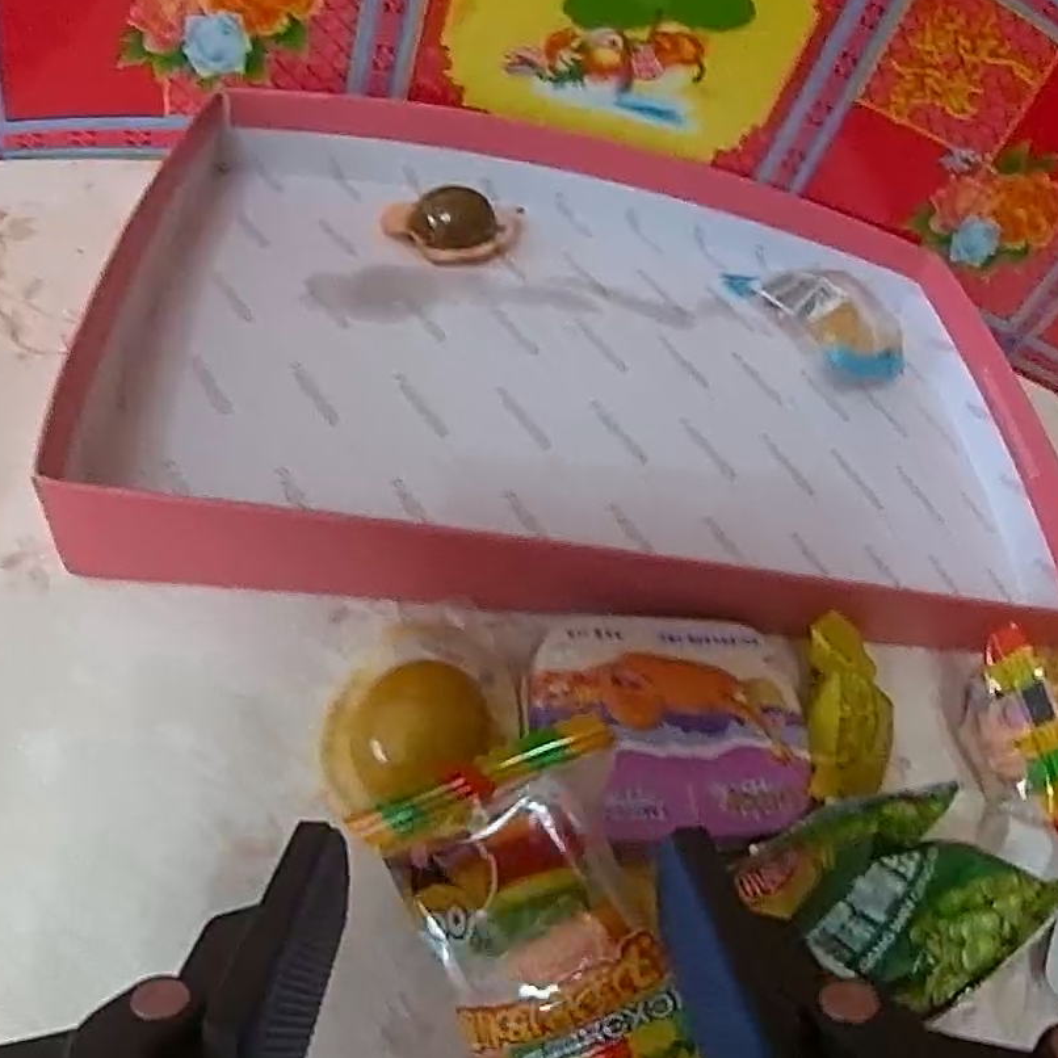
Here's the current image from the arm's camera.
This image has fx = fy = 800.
Is the 6 centimetres opening of the gripper wide enough for the round olive-coloured sweet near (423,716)? (yes/no)
yes
The location of the round olive-coloured sweet near (423,716): how do I move the pink tray near (284,402) there, using the camera's left/right, up/down and forward/back?
4.0 centimetres to the right, 7.3 centimetres down, 4.4 centimetres back
